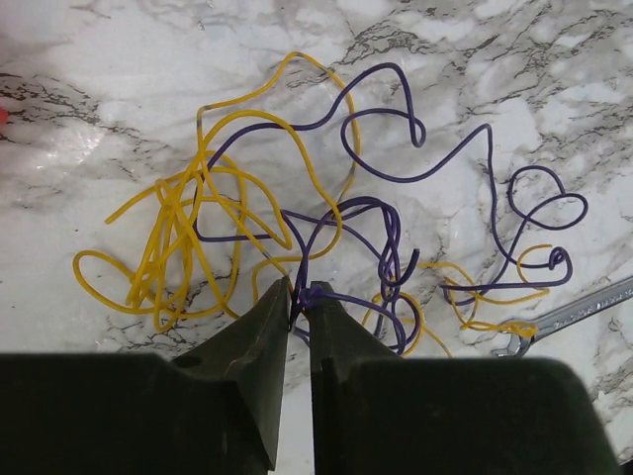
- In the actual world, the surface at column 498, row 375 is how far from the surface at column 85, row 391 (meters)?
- 0.035 m
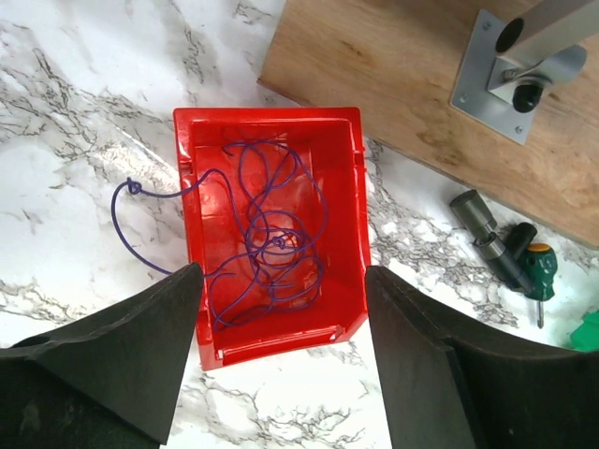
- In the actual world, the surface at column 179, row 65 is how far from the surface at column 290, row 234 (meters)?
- 0.159 m
